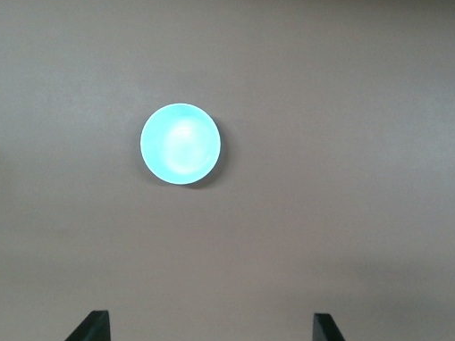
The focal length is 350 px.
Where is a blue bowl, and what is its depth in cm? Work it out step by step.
Location: (180, 144)
Edge pixels: (140, 144), (221, 144)
Size in pixels = 221 - 140 = 81 px
Actual size ≈ 12.2 cm
Depth = focal length × actual size / size in pixels = 350 × 12.2 / 81 = 52.7 cm
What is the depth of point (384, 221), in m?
0.560
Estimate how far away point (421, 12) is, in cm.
53.2
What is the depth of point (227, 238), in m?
0.570
